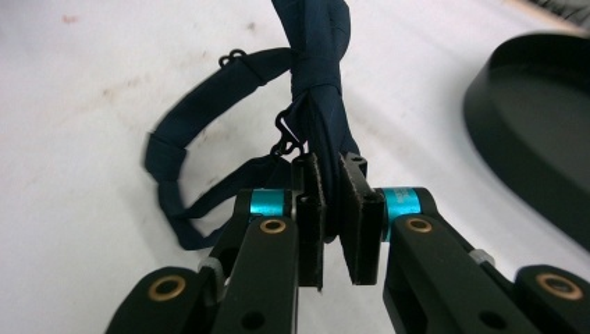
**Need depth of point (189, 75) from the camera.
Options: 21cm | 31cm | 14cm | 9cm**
21cm

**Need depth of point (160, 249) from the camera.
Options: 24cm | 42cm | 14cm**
14cm

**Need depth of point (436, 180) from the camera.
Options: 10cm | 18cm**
18cm

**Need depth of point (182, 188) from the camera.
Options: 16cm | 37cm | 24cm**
16cm

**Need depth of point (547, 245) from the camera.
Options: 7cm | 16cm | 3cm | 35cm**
16cm

